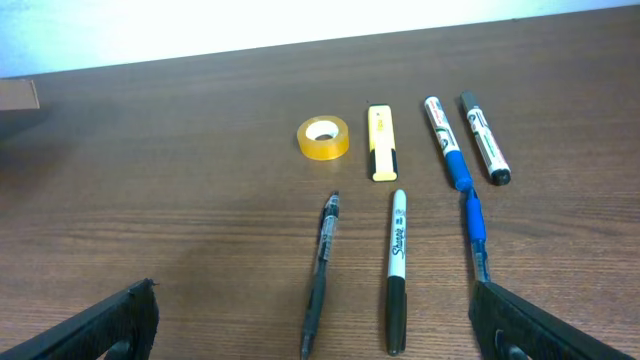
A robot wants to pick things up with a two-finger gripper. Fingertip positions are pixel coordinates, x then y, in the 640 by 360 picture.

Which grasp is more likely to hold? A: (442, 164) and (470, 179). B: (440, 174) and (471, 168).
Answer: B

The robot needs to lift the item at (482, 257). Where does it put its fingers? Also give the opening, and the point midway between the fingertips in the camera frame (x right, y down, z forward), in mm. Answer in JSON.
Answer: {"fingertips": [[435, 170], [475, 168]], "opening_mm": 36, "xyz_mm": [128, -9, 301]}

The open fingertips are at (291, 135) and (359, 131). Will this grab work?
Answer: Yes

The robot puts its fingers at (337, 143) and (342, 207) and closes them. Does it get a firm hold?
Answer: No

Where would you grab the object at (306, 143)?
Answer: [[290, 146], [357, 135]]

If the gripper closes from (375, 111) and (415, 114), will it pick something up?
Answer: No

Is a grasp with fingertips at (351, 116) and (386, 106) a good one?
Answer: No

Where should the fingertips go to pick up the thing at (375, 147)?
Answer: [[360, 145], [403, 142]]

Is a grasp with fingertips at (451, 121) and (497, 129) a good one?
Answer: Yes

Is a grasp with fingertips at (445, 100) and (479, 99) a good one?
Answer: No

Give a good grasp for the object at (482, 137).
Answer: [[460, 136], [496, 134]]

